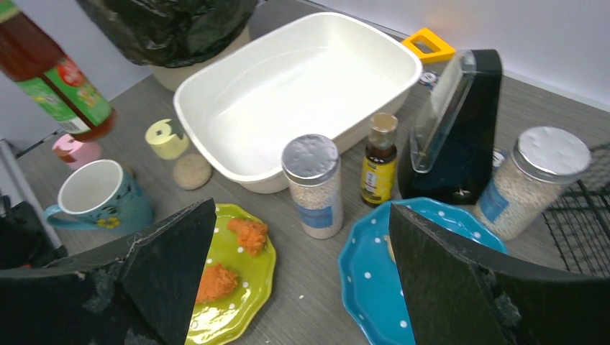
When swapping the red logo and the yellow lid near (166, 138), which object travels toward the right of the frame: the yellow lid or the red logo?
[A] the red logo
[B] the yellow lid
A
Taking x to grow rightward, would the offset dx = x_centre - x_object for the yellow lid be negative or positive?
[A] positive
[B] negative
A
If the robot's rightward approach in the camera view was meant to end in line with the red logo, which error did it make, stopped short or overshot?
[A] stopped short
[B] overshot
B
To protect a centred gripper from the bottle near (37, 65), on which side should a bumper pad go, left or right?
[A] left
[B] right
A
Cutting a taut straight cable from the camera to each object, which object, the bottle near (37, 65) or the yellow lid, gets the shorter cable?
[A] the bottle
[B] the yellow lid
A
